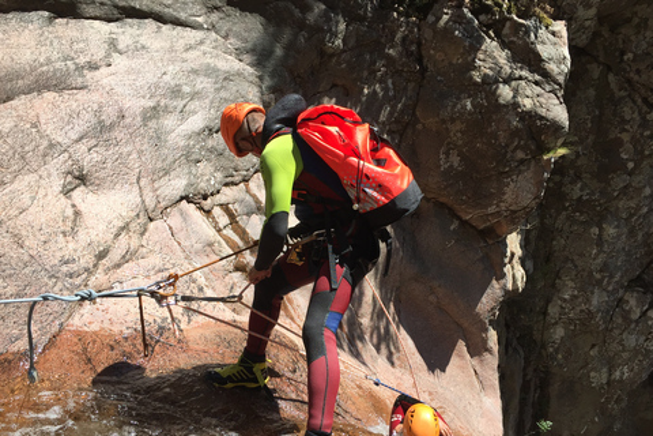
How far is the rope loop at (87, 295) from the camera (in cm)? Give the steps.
Edges: (74, 295), (98, 295)
True size: about 12.9 cm
Size in the image = 98 - 74 = 24 px
Focal length: about 570 px
Depth = focal length * true size / size in the image = 570 * 12.9 / 24 = 306.4 cm
